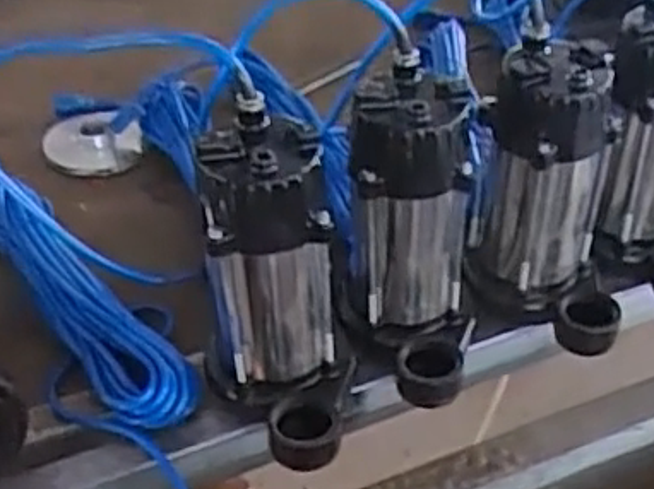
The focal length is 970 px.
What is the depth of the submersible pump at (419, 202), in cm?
77.6
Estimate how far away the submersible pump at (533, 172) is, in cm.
82.6
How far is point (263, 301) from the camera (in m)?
0.671
